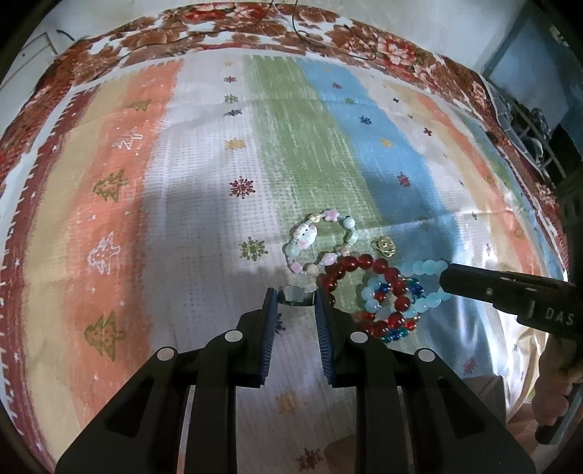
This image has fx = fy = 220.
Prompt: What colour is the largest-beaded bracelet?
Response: Dark red

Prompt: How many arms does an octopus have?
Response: An octopus has eight arms.

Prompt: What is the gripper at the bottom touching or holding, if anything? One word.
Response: Bead

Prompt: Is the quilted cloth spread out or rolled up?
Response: The quilted cloth is spread out flat.

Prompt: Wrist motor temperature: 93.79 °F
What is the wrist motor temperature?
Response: The wrist motor temperature is 93.79 °F.

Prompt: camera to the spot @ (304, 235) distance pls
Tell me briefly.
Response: It's 181 millimeters away.

